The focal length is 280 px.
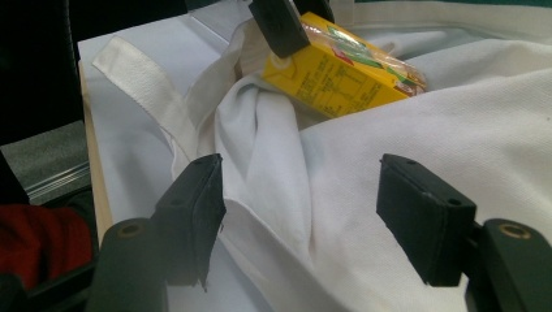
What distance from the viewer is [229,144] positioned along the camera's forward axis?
0.189 metres

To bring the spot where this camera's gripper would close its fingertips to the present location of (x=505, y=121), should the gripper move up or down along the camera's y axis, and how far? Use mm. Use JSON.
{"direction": "up", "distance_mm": 25}

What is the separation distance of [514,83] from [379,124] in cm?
6.4

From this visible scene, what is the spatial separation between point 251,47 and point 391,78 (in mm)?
108

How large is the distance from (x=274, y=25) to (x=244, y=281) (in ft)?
0.499

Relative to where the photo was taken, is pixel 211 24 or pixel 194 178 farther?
pixel 211 24

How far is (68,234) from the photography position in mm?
287

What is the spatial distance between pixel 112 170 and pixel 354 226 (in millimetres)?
204

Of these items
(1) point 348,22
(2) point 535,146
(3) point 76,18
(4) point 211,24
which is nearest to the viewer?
(2) point 535,146

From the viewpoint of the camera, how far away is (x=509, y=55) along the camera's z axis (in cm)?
19.3

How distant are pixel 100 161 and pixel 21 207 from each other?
148 millimetres

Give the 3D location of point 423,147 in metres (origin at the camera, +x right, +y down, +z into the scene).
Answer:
(0.072, -0.005, 0.136)

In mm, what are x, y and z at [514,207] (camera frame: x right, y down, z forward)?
(106, 22, 124)

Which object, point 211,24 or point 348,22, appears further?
point 211,24

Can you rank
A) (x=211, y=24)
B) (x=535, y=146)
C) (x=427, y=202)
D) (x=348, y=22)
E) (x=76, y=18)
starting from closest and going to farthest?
(x=427, y=202) < (x=535, y=146) < (x=348, y=22) < (x=211, y=24) < (x=76, y=18)

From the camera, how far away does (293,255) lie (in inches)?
5.05

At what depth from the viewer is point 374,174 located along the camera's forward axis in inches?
5.58

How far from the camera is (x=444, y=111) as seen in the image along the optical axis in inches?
5.57

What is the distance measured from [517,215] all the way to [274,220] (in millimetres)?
109

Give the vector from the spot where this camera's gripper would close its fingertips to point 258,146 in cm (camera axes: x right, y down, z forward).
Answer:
(-1.9, -1.5, 5.7)

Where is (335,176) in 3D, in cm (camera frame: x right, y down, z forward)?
(3.2, 1.0, 15.2)

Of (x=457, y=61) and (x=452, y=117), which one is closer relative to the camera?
(x=452, y=117)

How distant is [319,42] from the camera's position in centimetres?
18.6

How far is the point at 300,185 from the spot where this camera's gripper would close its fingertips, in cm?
3.7

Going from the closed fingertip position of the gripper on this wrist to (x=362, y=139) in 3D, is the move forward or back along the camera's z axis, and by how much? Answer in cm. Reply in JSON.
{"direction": "forward", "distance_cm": 3.9}

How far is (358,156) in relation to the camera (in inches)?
5.83

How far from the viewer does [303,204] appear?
141 millimetres
